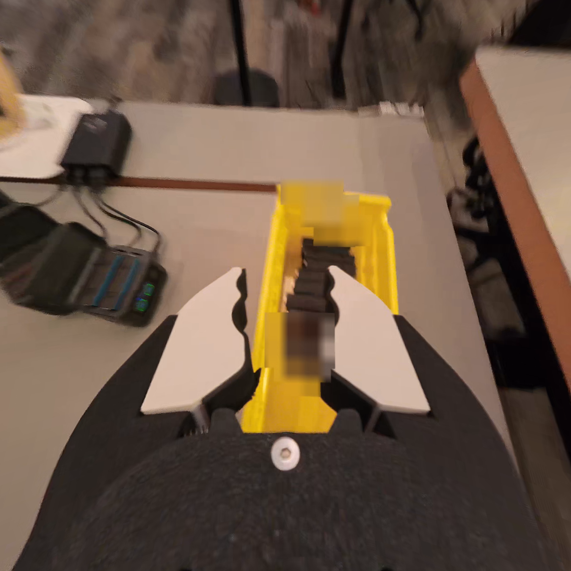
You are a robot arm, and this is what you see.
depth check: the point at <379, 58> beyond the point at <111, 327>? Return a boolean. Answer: True
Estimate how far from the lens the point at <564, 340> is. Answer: About 0.21 m.
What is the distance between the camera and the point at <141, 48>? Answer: About 1.55 m.
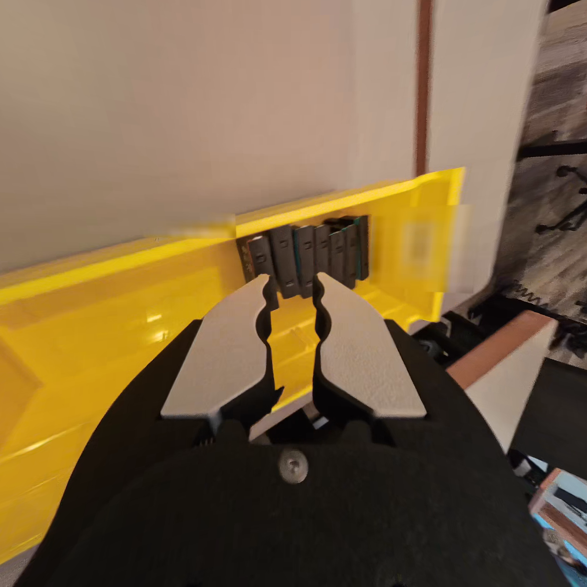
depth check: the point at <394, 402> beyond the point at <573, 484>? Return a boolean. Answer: False
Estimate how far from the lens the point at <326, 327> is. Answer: About 0.09 m.
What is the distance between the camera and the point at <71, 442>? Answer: About 0.14 m.
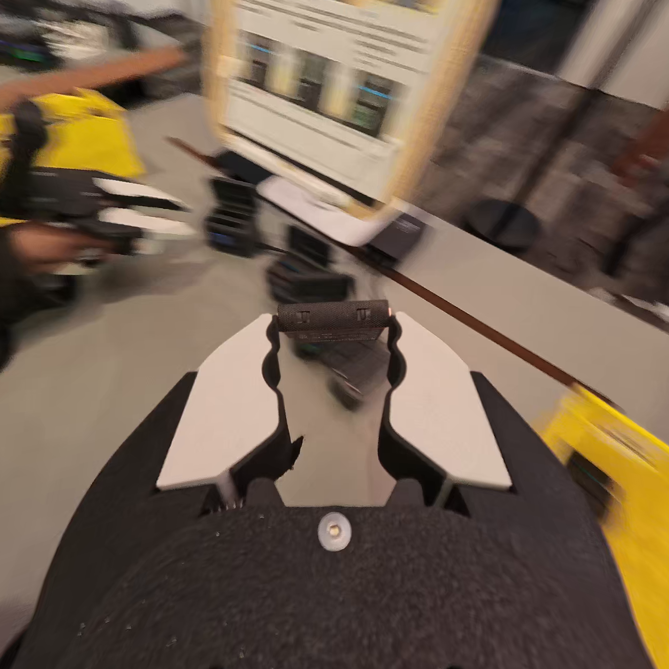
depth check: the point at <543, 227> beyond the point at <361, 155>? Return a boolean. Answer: True
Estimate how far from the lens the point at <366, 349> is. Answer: About 0.31 m.
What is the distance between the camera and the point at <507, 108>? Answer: About 2.30 m.
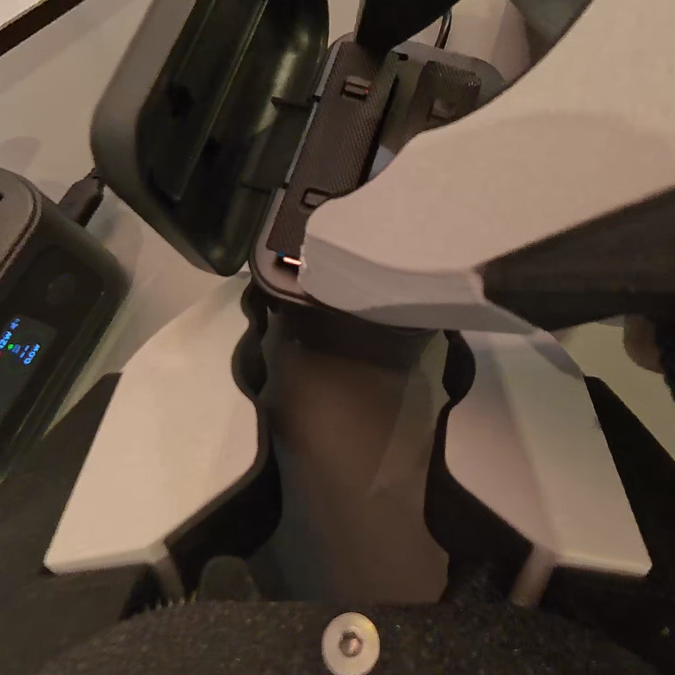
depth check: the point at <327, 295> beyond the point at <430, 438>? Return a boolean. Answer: False
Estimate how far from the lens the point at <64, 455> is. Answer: About 0.08 m.
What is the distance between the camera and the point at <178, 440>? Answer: About 0.08 m.
